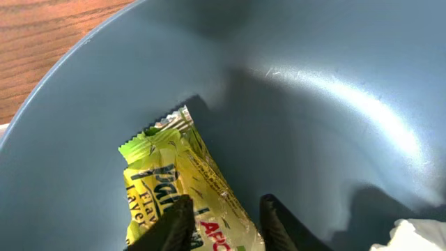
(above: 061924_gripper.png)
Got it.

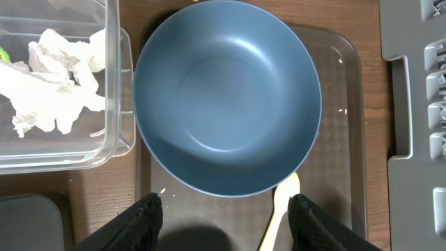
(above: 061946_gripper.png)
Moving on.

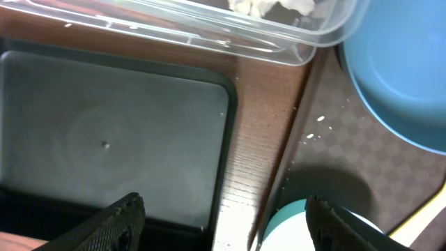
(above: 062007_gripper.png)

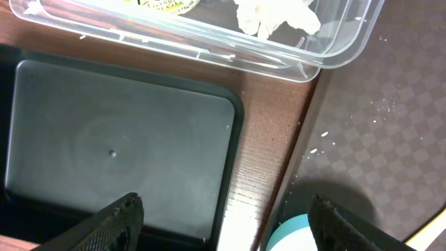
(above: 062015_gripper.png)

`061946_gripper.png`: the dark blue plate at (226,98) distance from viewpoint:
27.6 cm
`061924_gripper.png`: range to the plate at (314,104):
10.4 cm
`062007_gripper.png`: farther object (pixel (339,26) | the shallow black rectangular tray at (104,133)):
the shallow black rectangular tray at (104,133)
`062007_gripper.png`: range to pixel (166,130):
23.9 cm
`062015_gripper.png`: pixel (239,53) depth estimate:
22.7 cm
